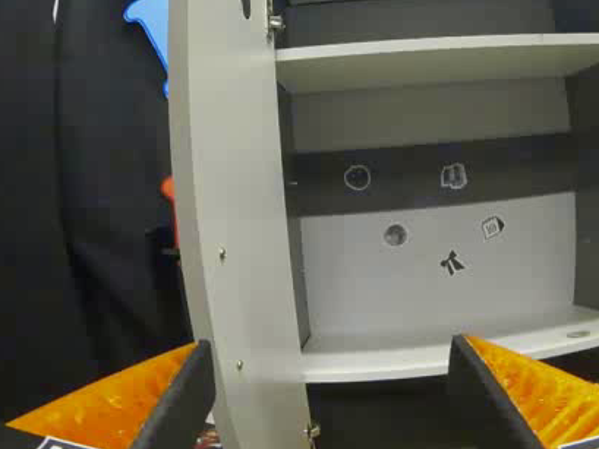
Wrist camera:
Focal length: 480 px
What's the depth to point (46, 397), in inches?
32.6 inches
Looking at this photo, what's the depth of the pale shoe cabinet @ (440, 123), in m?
0.678 meters
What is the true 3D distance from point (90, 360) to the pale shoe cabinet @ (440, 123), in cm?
92.3 centimeters
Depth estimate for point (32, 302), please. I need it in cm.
84.6 centimeters
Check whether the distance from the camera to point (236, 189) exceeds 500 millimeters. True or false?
false
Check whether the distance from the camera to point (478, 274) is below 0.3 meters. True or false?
false
